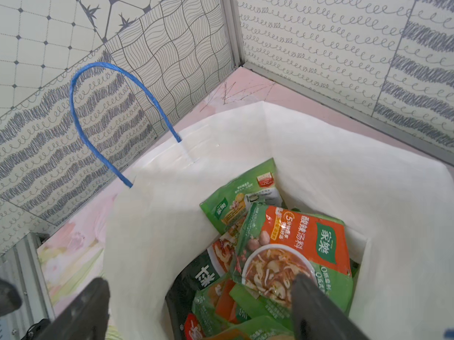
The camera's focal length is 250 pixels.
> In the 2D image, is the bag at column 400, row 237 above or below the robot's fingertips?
Above.
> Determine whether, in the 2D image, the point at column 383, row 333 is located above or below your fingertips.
Below.
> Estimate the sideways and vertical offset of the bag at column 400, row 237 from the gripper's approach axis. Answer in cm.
Right 20.0 centimetres; down 9.5 centimetres.
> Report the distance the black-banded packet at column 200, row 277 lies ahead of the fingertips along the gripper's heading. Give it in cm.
19.7 centimetres.
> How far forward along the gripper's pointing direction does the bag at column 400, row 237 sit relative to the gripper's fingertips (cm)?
12.0 centimetres.
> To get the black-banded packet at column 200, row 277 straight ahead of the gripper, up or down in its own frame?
Down.
